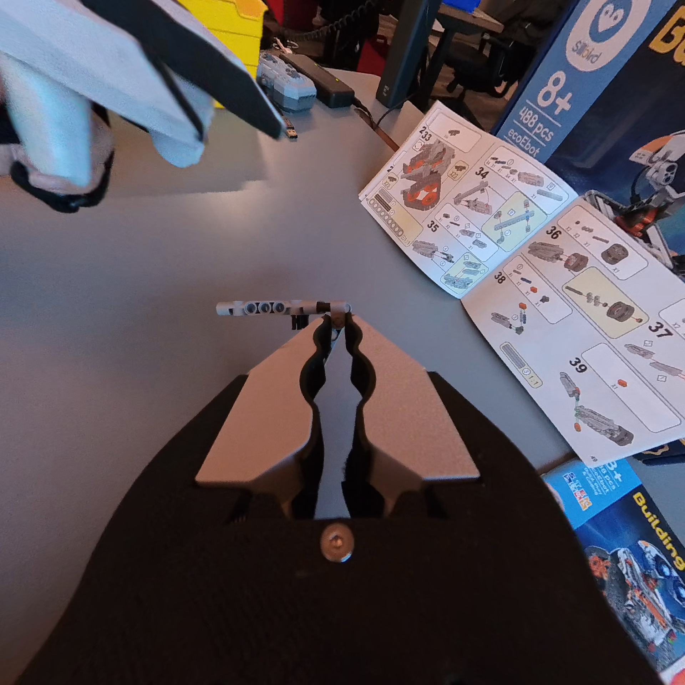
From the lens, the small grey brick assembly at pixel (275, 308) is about 15.2 cm away.
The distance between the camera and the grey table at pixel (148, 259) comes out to 22.8 cm.
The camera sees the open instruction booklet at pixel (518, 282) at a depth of 26.2 cm.
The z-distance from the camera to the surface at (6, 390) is 16.0 cm.
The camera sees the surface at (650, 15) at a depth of 18.0 cm.
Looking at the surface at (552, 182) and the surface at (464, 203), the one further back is the surface at (464, 203).
